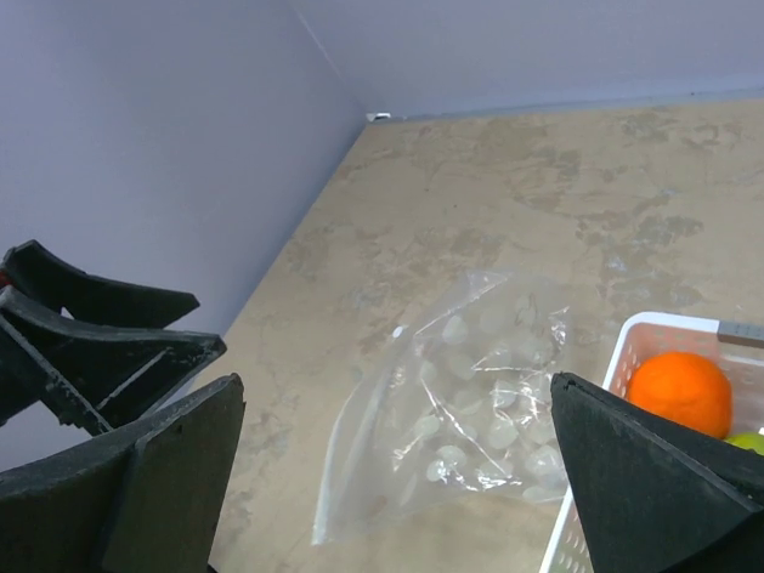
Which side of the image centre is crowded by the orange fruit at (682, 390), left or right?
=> right
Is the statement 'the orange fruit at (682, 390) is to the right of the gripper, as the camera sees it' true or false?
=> true
